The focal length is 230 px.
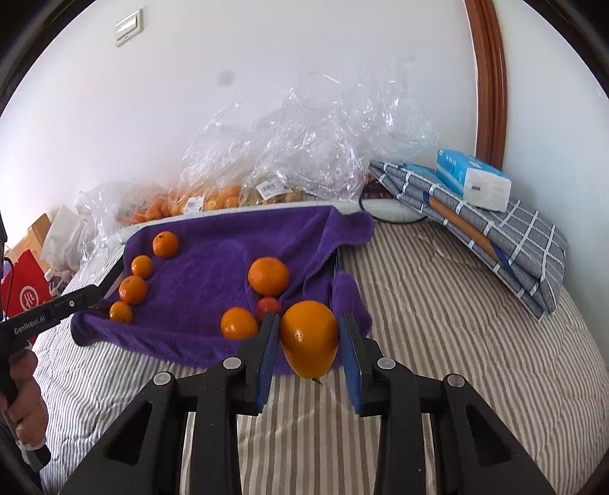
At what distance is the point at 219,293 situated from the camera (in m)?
0.249

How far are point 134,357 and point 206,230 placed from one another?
212 millimetres

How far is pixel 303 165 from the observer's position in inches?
13.90

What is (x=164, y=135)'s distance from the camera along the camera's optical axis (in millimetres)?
401

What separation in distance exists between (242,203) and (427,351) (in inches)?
13.87

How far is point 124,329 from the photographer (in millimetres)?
178

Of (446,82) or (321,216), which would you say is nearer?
(321,216)

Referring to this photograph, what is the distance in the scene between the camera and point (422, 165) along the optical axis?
418 millimetres

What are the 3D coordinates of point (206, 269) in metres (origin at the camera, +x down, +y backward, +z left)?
(0.014, -0.284, 0.132)

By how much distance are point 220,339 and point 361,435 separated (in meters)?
0.128

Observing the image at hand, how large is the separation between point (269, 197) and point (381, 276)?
22.1cm

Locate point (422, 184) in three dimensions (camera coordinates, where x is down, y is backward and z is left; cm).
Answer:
(-9.6, -26.6, -14.6)

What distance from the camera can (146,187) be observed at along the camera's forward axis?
0.415 metres

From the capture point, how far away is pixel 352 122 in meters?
0.260

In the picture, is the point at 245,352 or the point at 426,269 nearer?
the point at 245,352

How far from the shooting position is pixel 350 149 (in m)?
0.294

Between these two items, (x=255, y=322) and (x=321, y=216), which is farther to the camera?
(x=321, y=216)
